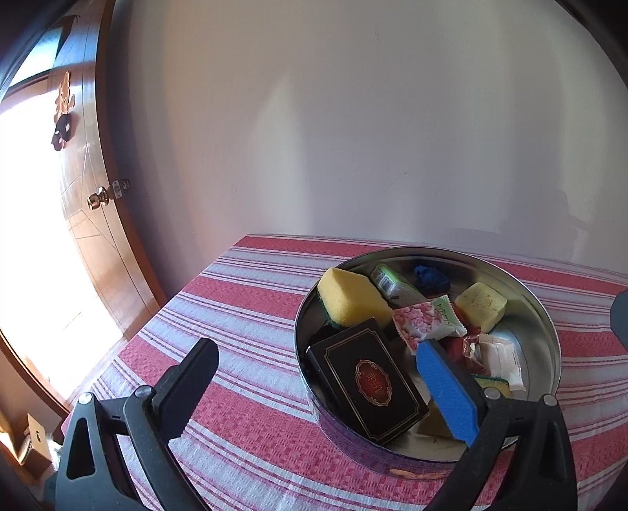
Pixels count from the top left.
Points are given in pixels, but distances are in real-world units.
Please compute the straight-line distance between the spot at (348,277) and the spot at (121,385). A rough figure will do. Reply in plain English.
Straight line: 327 millimetres.
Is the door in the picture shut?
No, the door is standing open.
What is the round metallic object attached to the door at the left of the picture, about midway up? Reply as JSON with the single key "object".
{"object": "door knob"}
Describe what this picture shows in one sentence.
A round metal container holding sponges, a dark box and small wrapped items sits on a striped tablecloth, with black gripper fingers in the foreground and a doorway on the left.
